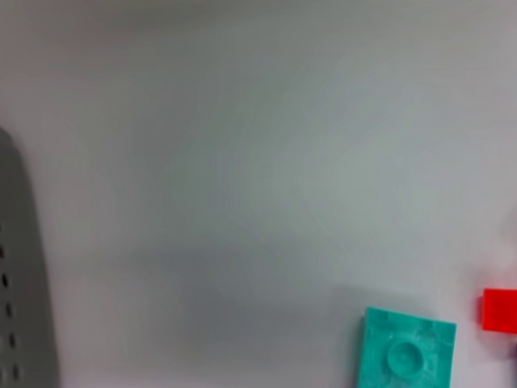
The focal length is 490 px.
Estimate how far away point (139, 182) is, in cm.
21.1
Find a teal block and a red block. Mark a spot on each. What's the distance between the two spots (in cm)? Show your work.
Teal block: pixel (408, 349), depth ≈ 18.0 cm
Red block: pixel (499, 302), depth ≈ 18.2 cm
Difference across the image ≈ 3.8 cm
Depth difference = 18.2 - 18.0 = 0.2 cm
Straight-line distance = √(difference across the image² + depth difference²) = √(3.8² + 0.2²) = 3.8 cm
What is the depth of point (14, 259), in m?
0.178
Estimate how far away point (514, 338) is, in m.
0.187
